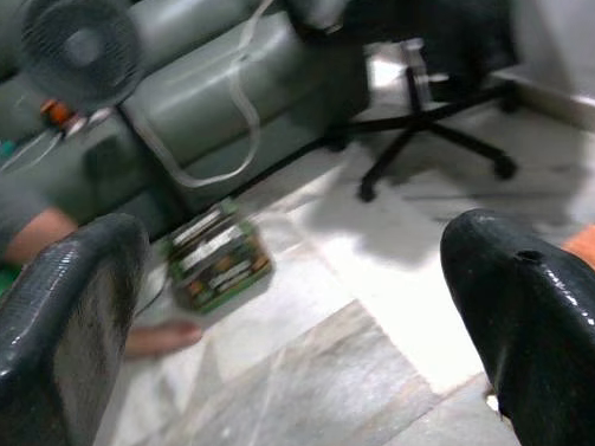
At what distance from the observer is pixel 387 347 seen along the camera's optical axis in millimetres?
1015

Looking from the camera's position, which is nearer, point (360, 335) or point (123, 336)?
point (123, 336)

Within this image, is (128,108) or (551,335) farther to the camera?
(128,108)

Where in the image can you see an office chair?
(426,118)

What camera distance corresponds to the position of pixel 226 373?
1.100m

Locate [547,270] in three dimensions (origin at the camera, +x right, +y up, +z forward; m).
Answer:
(0.036, -0.007, 0.072)

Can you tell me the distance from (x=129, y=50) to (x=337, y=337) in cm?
76.5

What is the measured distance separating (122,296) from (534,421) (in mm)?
70

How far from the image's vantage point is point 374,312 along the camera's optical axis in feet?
3.578

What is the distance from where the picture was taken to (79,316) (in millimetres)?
67

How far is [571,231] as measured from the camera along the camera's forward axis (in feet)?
3.513

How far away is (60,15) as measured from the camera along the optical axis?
36.29 inches

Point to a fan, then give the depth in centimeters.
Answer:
(78, 40), 95.5 centimeters

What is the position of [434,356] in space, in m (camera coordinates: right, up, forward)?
(0.270, -0.264, 0.969)

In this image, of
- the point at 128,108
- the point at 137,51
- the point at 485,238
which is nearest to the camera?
the point at 485,238

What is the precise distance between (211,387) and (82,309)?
1090 mm

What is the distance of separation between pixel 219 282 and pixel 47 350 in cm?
117.9

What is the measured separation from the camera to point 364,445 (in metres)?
0.886

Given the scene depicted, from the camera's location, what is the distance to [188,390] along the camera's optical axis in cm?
110.0
